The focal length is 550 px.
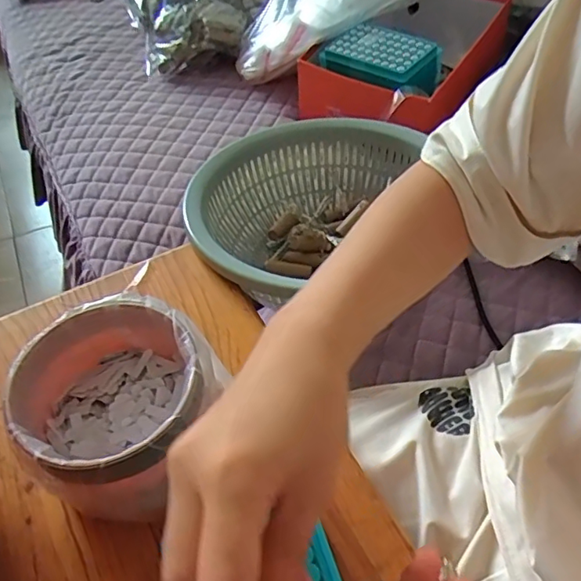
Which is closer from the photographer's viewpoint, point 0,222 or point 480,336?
point 480,336

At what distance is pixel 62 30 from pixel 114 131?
0.397 m

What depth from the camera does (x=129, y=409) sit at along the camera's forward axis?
14.40 inches

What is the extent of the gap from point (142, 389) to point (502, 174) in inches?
10.47

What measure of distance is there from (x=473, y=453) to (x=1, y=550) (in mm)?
320

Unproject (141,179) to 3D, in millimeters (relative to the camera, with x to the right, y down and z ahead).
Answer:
(-199, -148, 730)

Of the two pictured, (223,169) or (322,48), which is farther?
(322,48)

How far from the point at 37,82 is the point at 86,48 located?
0.111 metres

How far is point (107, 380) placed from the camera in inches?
15.00

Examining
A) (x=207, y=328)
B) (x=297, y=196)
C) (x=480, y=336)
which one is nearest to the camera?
(x=207, y=328)

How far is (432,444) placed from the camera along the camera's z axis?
1.323ft

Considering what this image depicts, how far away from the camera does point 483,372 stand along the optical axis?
1.421 ft

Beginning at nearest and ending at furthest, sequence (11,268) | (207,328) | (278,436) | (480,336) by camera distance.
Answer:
(278,436) < (207,328) < (480,336) < (11,268)

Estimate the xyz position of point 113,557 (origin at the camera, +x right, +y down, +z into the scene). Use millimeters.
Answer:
(-111, 167, 343)

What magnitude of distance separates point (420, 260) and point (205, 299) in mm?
215

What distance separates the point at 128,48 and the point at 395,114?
57.5cm

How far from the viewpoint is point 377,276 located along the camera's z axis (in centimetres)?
28.6

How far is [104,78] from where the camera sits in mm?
923

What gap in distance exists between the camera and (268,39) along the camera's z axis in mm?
804

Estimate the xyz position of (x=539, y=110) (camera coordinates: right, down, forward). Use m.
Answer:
(0.131, -0.095, 0.288)

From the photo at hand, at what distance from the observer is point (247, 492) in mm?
185

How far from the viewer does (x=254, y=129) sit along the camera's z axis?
2.594 feet

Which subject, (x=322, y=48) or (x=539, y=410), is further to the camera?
(x=322, y=48)
